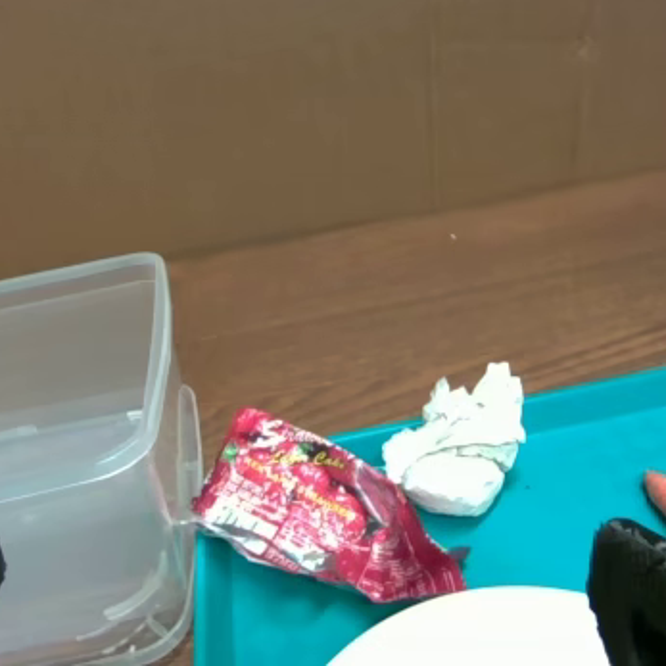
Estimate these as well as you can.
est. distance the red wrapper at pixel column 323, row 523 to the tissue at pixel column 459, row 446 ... 7.2 cm
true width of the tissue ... 4.8 cm
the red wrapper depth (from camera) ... 28.0 cm
